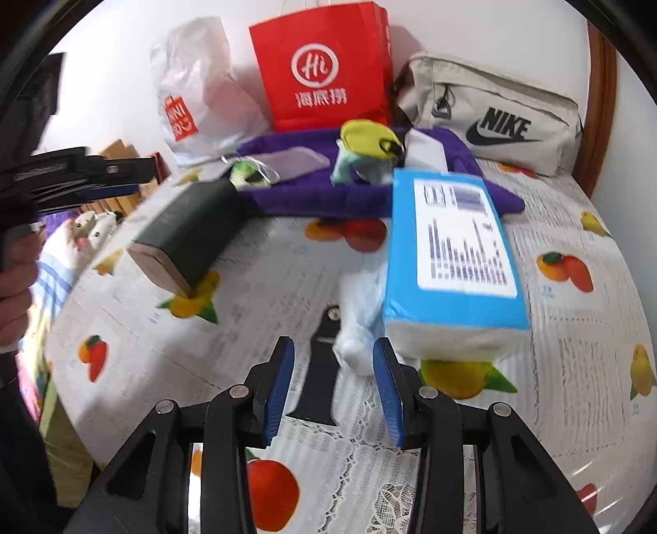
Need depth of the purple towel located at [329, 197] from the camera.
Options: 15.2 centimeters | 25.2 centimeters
25.2 centimeters
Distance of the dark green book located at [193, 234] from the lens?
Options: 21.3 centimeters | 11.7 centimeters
21.3 centimeters
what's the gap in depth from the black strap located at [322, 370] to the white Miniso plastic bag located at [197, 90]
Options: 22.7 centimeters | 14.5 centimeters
14.5 centimeters
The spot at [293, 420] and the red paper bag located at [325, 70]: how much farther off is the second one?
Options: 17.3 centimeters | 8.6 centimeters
17.3 centimeters
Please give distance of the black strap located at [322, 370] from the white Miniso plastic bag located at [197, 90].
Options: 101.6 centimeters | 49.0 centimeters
49.0 centimeters
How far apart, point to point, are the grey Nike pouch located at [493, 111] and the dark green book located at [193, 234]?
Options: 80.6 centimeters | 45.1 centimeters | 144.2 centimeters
45.1 centimeters
